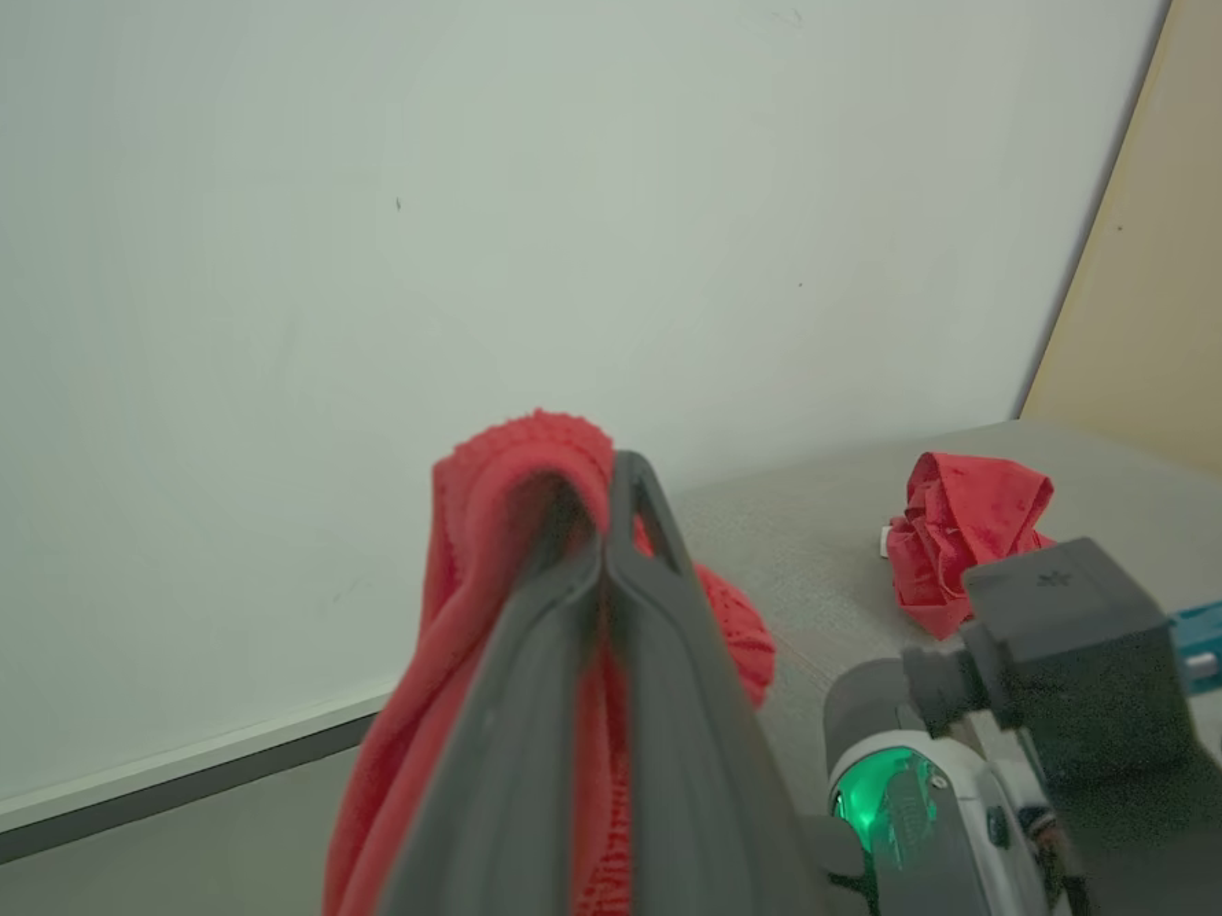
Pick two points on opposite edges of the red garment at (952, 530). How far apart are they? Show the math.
Physical span ≈ 14.1 cm
Edge pixels: (894, 583), (1023, 467)
Apparent span = sqrt((1023 - 894)^2 + (583 - 467)^2) = 173 px
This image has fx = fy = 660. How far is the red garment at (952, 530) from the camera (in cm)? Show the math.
Depth = focal length * physical span / apparent span = 660 * 14.1 / 173 = 53.8 cm
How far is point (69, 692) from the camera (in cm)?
56.9
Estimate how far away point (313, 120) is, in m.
0.511
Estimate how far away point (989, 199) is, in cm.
108.0
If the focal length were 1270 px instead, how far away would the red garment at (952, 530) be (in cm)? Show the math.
Depth = focal length * physical span / apparent span = 1270 * 14.1 / 173 = 103.5 cm
